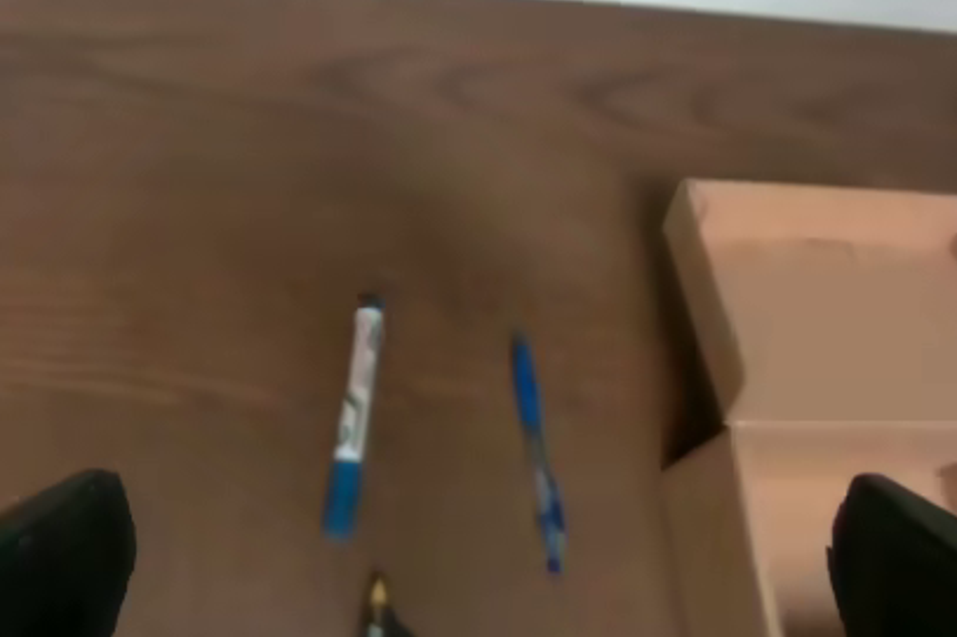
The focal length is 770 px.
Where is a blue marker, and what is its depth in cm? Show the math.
Pixel: (346, 466)
Edges: (337, 537), (371, 297)
Size in the image = √((371 - 337)² + (537 - 297)²) = 242 px
Actual size ≈ 14.1 cm
Depth = focal length · actual size / size in the image = 770 · 14.1 / 242 = 44.9 cm
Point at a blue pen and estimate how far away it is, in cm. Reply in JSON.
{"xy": [525, 381], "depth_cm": 47.6}
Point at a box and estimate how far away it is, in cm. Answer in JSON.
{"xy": [906, 367], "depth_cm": 40.9}
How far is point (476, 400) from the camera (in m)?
0.468
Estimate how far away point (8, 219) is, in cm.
48.4
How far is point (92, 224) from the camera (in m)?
0.489
